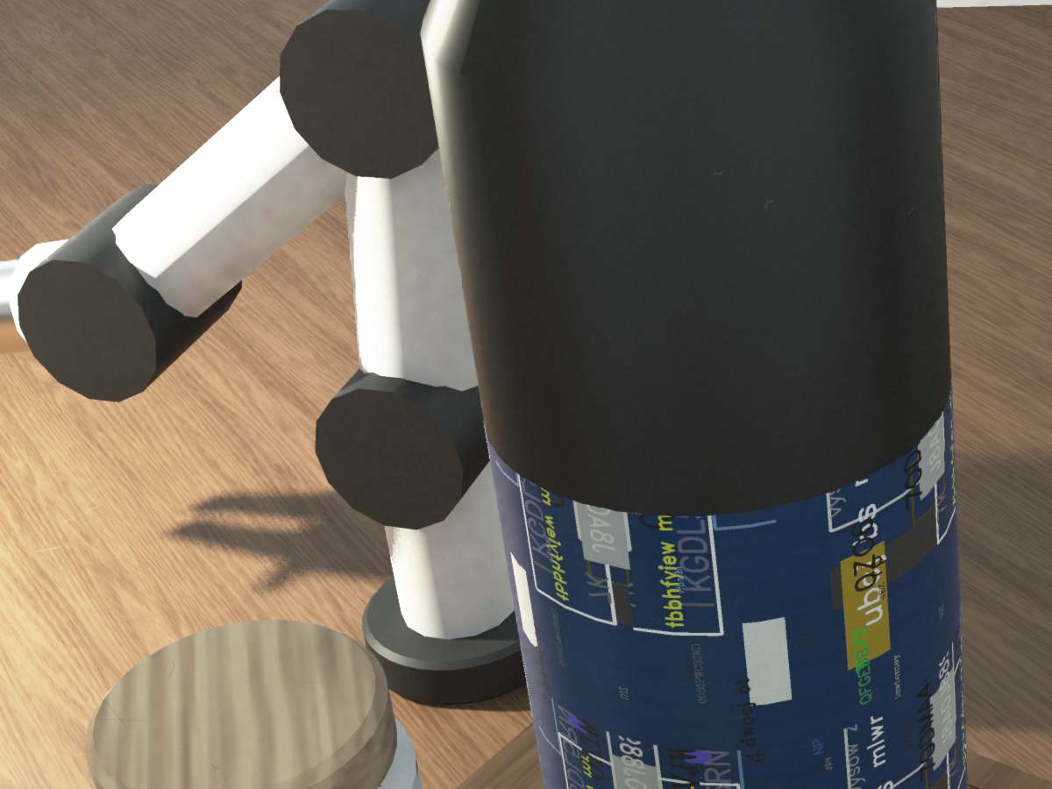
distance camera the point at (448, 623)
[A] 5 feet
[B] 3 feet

[A]

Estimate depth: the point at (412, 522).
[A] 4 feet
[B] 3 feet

[A]

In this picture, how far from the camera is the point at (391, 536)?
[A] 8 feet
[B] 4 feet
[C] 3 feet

[B]

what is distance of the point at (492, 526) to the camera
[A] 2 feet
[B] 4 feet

[B]

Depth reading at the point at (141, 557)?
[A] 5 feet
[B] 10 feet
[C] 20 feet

[A]

